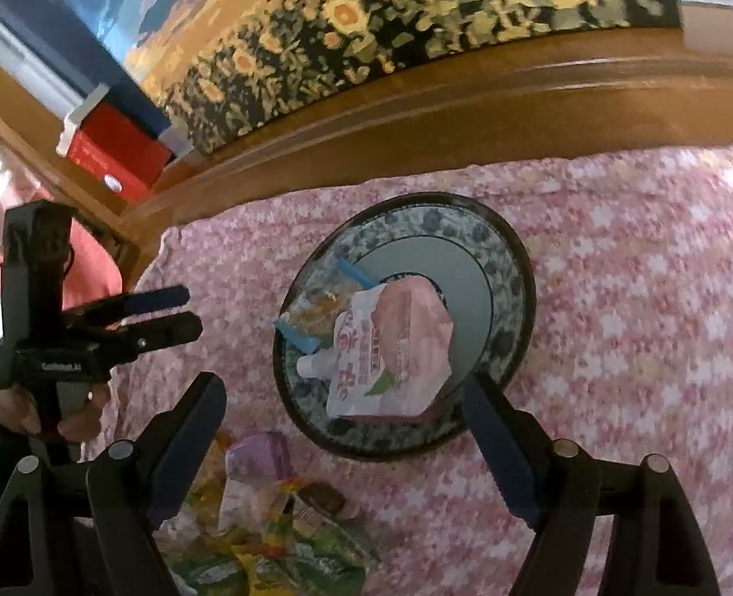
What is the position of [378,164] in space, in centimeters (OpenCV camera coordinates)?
(1.0, -10.0, 25.7)

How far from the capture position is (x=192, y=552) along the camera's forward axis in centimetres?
17.0

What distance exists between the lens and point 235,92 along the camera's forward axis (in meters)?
0.287

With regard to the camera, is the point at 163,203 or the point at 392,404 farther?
the point at 163,203

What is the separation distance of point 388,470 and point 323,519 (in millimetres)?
44

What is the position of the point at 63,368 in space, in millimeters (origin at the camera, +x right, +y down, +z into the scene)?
(-167, 42, 143)

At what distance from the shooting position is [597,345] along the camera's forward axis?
0.149 m

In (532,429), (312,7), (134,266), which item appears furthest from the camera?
(134,266)

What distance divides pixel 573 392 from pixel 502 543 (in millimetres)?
78

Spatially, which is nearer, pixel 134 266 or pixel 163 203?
pixel 163 203

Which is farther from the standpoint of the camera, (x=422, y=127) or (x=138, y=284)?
(x=138, y=284)

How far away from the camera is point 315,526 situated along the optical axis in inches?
5.90

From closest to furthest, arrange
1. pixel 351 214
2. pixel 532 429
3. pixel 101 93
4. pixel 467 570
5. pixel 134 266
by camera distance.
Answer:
pixel 532 429 < pixel 467 570 < pixel 351 214 < pixel 101 93 < pixel 134 266

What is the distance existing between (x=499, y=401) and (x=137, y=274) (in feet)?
2.516

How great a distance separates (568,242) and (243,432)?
0.253 m

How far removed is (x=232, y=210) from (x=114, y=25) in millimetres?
271

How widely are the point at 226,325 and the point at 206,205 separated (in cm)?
18.2

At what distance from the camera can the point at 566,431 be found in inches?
5.48

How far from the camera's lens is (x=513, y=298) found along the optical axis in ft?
0.597

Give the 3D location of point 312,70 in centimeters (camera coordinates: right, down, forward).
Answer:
(-4.1, -18.1, 24.2)

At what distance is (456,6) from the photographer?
16.1 centimetres

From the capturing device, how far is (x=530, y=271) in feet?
0.566

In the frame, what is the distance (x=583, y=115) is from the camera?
0.510 ft
